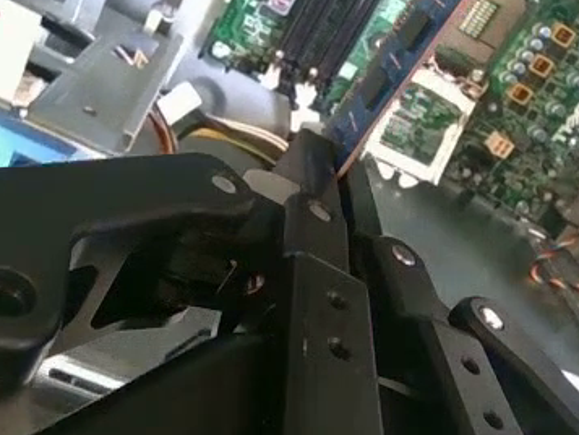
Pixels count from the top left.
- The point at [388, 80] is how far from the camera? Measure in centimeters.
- That's 14.5 cm.
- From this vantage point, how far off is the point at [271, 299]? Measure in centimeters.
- The depth is 9.6 cm.
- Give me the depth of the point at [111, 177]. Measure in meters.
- Around 0.096 m.
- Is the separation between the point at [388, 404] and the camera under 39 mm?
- nope
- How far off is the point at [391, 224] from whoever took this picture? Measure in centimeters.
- I'd estimate 30.2 cm.
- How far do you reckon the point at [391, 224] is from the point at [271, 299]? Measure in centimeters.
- They're about 21.3 cm apart.
